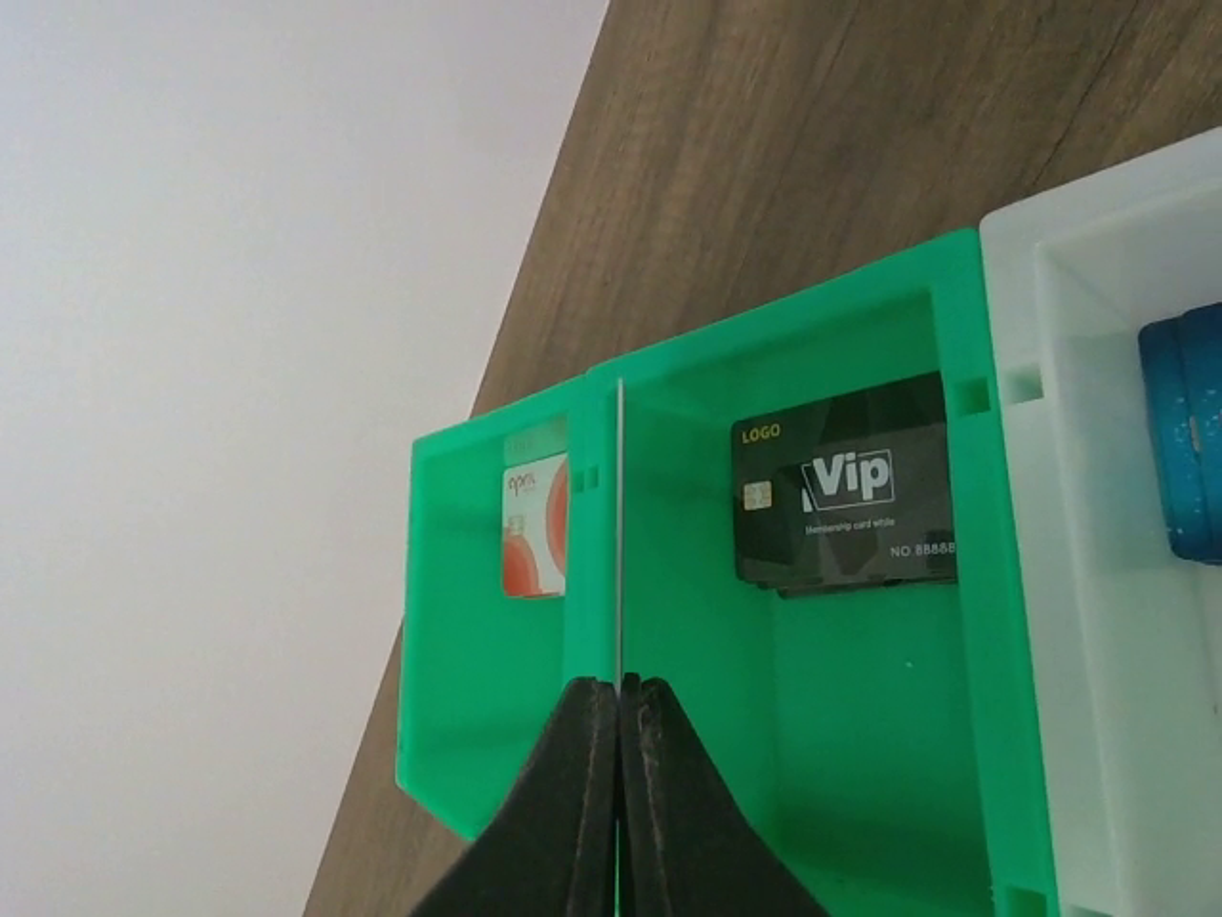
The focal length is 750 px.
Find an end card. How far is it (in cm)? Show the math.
Pixel: (1188, 436)
Edge pixels: (1179, 316), (1179, 556)
Size in the image = 556 - 316 = 240 px
True size ≈ 5.2 cm
Distance = focal length × true size / size in the image = 750 × 5.2 / 240 = 16.2 cm
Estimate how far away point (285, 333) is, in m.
0.370
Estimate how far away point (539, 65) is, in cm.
39.0
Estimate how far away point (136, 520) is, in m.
0.365
